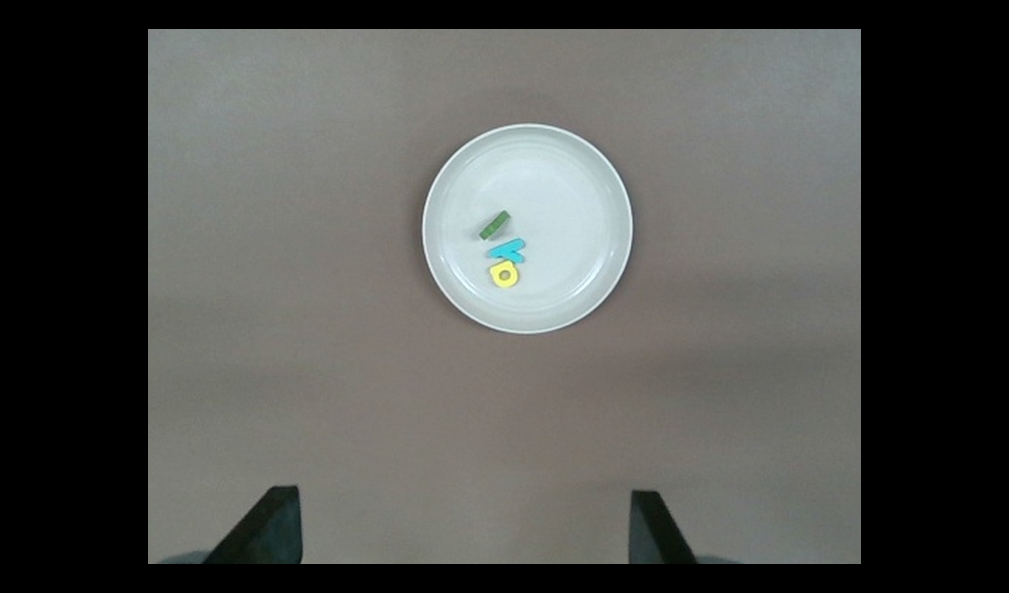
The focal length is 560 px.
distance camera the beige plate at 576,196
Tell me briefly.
The beige plate at 576,196 sits about 53.8 cm away.
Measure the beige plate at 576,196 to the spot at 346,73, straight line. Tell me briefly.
Somewhere around 24.2 cm.
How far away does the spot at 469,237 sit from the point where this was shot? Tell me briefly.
Roughly 54.8 cm.
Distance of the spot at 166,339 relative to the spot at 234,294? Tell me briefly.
Close to 9.1 cm.
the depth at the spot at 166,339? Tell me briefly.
Somewhere near 57.9 cm.
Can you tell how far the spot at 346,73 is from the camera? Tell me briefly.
I'd estimate 51.4 cm.
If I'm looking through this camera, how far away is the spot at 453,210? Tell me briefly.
Its depth is about 54.0 cm.
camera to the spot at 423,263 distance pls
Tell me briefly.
Depth: 56.0 cm.
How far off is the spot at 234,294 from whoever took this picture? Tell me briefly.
Somewhere near 56.7 cm.
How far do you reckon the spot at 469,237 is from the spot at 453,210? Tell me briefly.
My estimate is 3.1 cm.
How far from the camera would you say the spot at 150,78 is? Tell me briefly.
Roughly 51.5 cm from the viewpoint.
